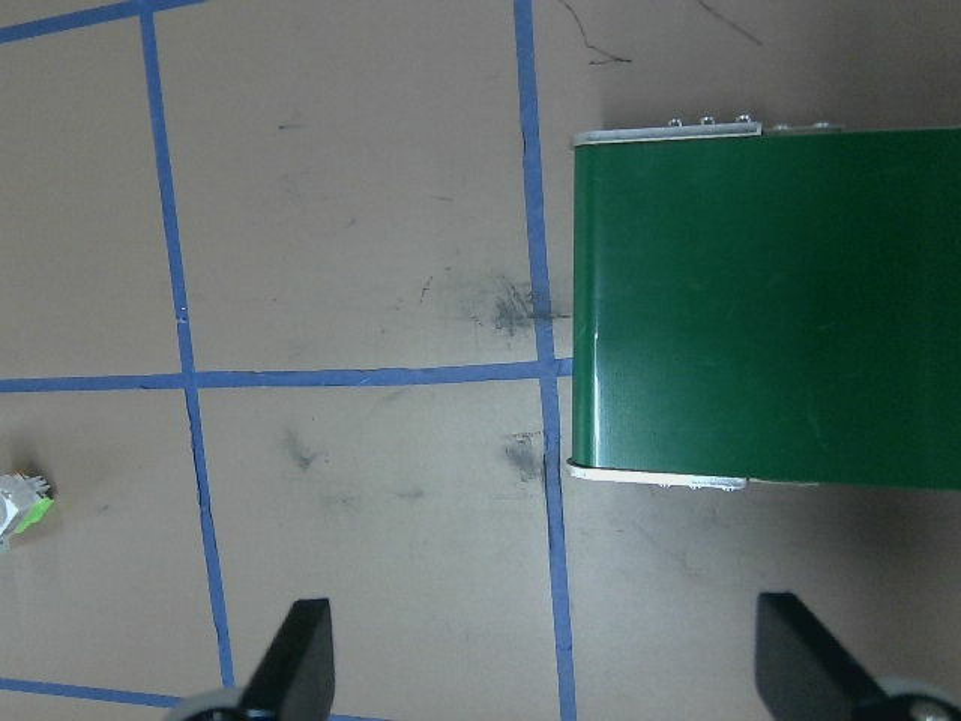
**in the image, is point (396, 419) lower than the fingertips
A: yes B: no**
B

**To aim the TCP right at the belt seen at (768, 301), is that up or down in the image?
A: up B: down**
A

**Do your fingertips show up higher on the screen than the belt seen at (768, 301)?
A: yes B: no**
B

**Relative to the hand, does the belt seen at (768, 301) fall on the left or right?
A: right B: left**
A

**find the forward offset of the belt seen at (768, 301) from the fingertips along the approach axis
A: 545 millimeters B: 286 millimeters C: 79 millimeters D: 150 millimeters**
D

